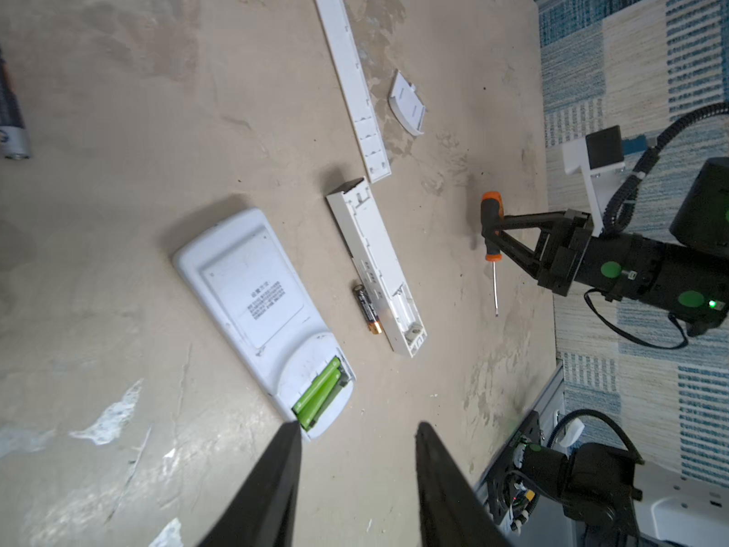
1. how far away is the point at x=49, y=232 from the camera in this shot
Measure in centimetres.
approximately 13 centimetres
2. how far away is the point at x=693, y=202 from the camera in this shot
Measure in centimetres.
approximately 26 centimetres
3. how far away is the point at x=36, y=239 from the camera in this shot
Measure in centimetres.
approximately 13 centimetres
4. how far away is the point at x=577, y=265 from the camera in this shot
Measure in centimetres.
approximately 30 centimetres
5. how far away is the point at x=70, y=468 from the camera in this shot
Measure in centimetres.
approximately 13 centimetres
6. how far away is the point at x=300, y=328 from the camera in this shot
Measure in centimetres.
approximately 20 centimetres
